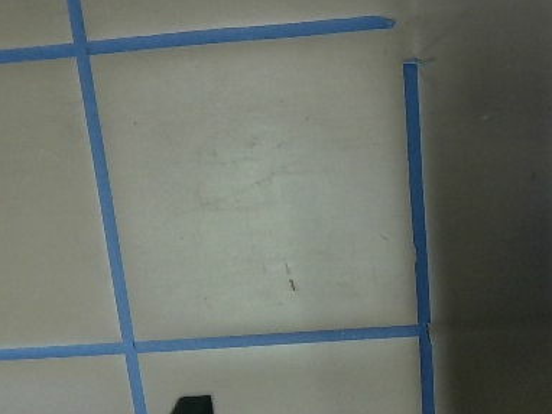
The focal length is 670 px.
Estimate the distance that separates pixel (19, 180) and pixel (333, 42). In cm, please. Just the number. 26
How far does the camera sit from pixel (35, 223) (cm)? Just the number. 55
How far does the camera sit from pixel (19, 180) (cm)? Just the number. 54
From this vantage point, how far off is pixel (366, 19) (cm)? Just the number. 47
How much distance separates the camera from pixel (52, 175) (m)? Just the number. 0.53
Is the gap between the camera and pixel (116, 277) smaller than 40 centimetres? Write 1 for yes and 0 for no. 0
